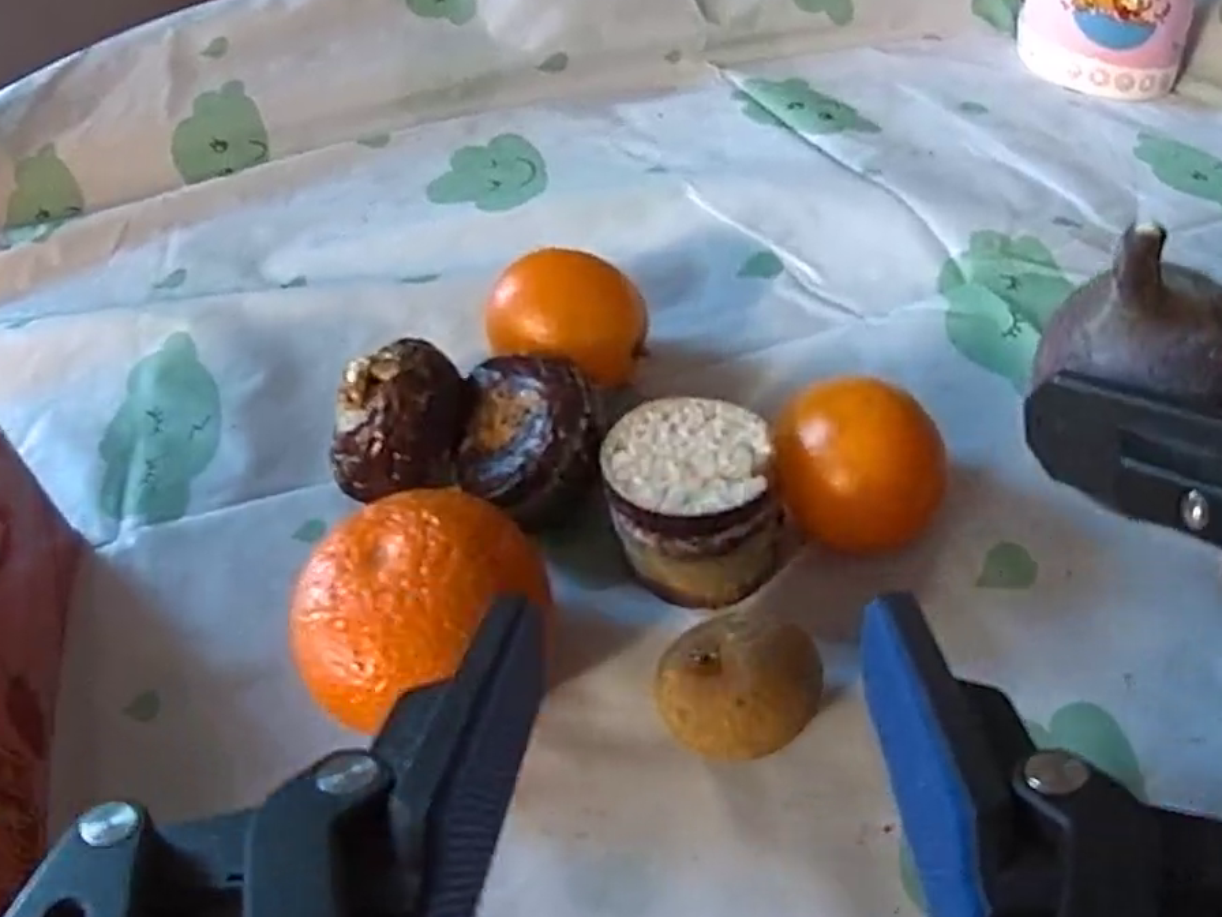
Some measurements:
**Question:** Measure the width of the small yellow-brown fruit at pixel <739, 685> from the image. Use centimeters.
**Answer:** 2.8 centimeters.

